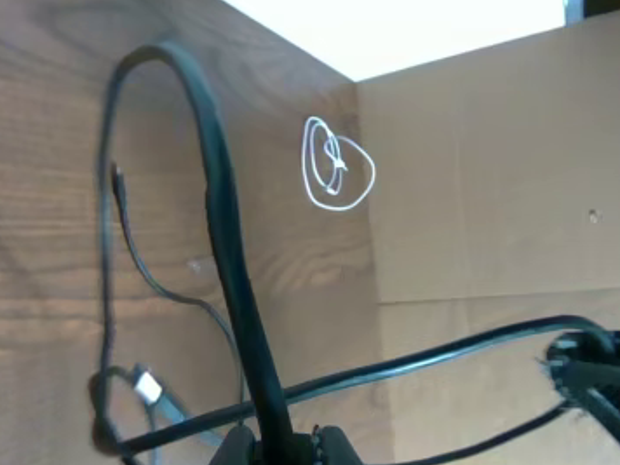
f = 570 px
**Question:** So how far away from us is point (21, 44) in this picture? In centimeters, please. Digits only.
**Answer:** 40.8

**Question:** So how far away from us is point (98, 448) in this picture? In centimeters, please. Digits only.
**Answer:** 42.4

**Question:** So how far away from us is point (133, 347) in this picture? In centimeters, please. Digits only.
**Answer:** 47.2

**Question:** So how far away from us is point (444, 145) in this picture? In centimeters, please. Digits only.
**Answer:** 97.5

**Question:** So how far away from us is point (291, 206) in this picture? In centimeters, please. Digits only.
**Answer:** 77.0

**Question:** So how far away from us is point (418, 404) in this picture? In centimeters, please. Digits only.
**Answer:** 100.8

